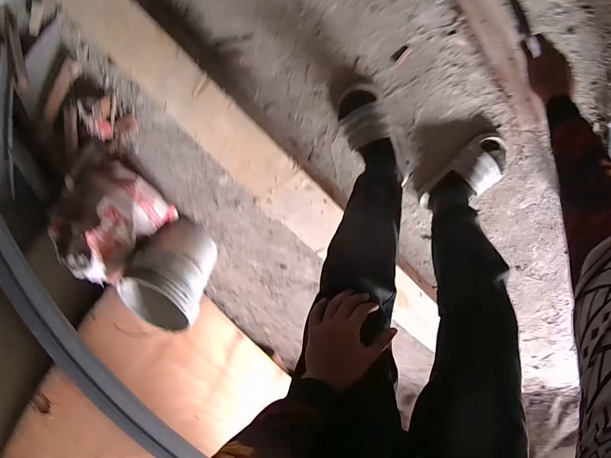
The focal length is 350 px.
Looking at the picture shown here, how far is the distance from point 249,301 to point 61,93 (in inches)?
46.17

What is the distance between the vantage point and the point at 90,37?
0.843m

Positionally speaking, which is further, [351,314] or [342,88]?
[342,88]

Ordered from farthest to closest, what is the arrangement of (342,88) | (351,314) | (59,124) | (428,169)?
(59,124)
(428,169)
(342,88)
(351,314)

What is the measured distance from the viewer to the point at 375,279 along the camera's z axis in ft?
2.039

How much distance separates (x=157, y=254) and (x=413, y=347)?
1.172m

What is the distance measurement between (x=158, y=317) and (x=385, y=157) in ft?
3.144

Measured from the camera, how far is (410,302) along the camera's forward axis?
3.641ft

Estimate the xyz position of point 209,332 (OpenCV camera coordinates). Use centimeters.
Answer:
(-44.4, 46.5, 151.9)

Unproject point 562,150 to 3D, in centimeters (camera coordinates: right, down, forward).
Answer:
(28.2, -8.7, 30.8)

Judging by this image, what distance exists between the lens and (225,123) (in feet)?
2.699

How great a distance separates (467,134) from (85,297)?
52.80 inches

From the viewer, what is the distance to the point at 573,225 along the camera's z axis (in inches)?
10.75

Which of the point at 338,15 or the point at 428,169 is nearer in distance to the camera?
the point at 338,15

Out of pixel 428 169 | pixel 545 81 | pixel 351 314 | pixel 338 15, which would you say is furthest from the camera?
pixel 428 169

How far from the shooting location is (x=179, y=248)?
118.7 centimetres

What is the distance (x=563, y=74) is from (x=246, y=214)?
993 millimetres

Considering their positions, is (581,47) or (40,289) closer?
(581,47)

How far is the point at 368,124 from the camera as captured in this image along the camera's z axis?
2.476ft

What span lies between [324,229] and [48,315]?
0.940 metres

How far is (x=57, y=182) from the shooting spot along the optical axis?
41.18 inches

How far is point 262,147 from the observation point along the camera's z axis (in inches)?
33.39

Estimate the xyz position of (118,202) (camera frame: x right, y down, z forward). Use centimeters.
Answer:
(-61.9, -8.0, 104.6)
